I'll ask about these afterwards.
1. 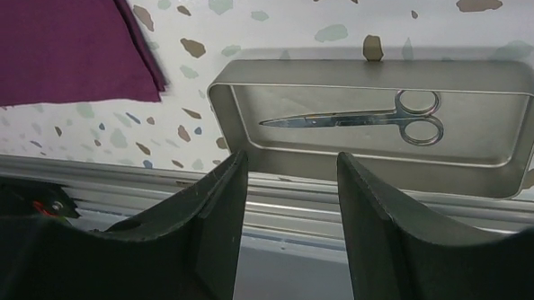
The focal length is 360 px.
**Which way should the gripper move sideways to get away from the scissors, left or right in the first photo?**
left

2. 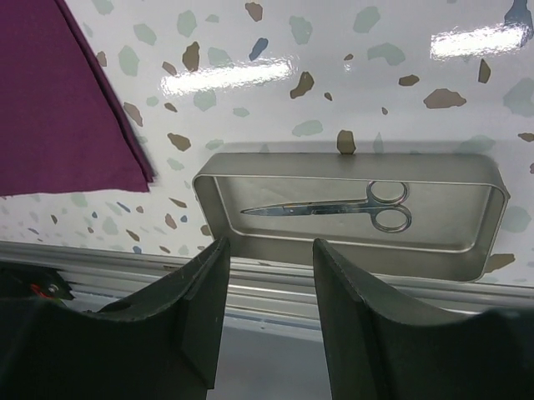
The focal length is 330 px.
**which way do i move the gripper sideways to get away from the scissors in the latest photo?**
left

